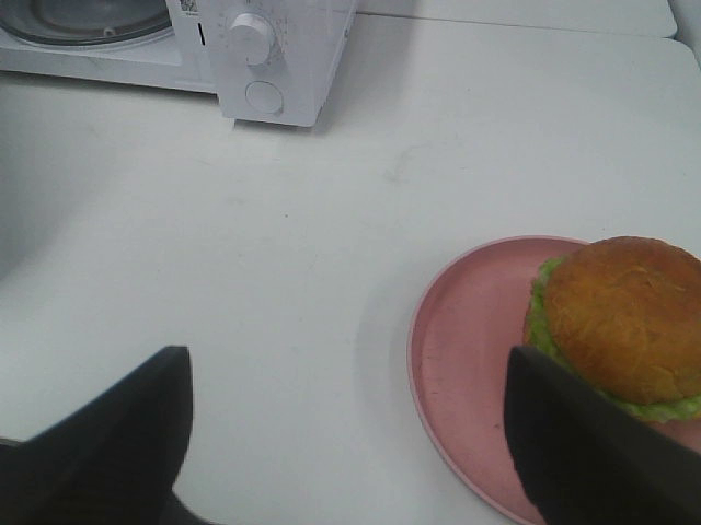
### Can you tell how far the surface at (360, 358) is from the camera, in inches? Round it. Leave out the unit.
15

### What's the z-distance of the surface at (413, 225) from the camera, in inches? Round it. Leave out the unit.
18

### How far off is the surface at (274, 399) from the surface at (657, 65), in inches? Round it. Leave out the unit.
21

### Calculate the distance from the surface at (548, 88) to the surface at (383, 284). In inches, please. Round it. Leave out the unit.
12

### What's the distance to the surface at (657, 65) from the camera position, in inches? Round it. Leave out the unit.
24

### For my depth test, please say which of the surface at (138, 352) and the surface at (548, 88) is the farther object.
surface at (548, 88)

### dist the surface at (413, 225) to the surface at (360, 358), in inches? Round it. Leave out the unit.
5

